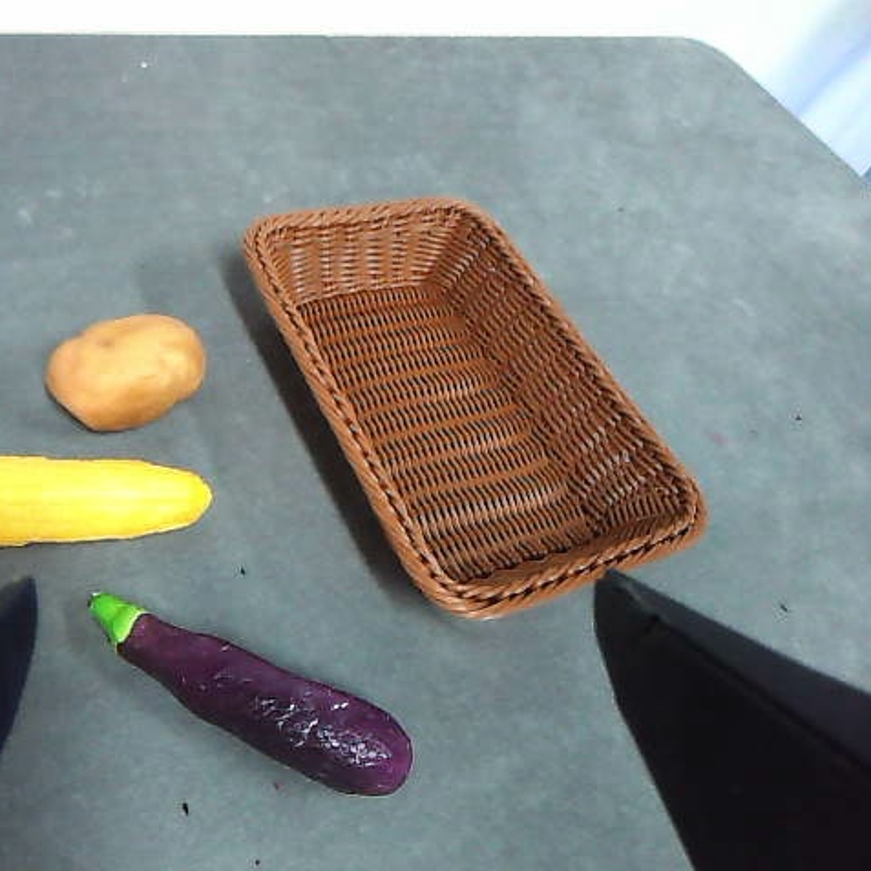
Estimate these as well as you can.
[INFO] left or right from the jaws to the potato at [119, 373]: left
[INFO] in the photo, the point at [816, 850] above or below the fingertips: below
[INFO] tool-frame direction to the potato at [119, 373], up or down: down
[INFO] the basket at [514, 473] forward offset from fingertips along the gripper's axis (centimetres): 37.2
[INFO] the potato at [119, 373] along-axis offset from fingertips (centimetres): 31.5
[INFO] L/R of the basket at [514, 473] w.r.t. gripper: right
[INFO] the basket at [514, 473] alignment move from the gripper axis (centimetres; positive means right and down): (12.4, 13.7)
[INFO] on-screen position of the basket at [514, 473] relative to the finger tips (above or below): above
